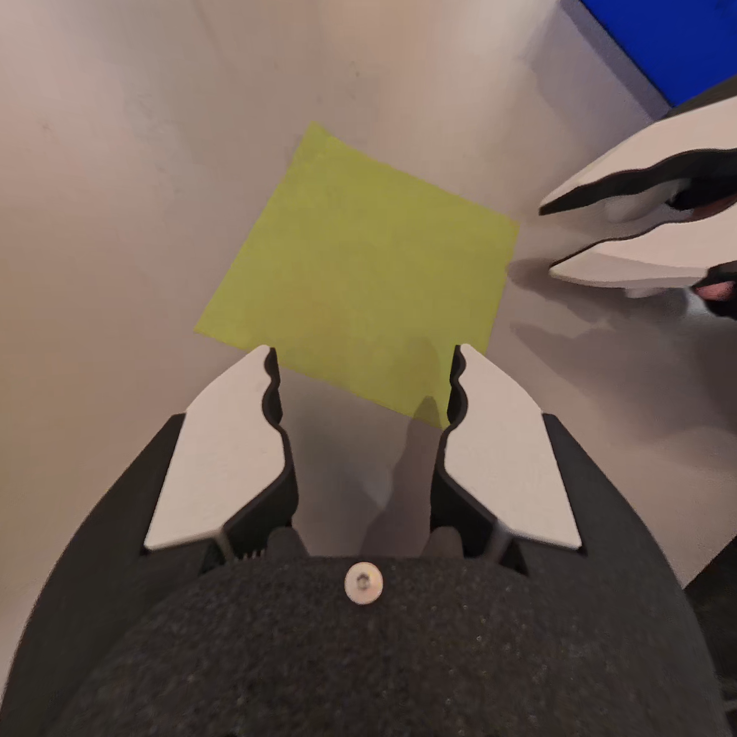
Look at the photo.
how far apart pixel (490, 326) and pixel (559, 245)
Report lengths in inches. Just about 3.4 inches.
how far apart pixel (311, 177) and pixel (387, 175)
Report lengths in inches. Just about 2.0 inches.
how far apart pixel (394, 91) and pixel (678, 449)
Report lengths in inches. Just about 12.0 inches.
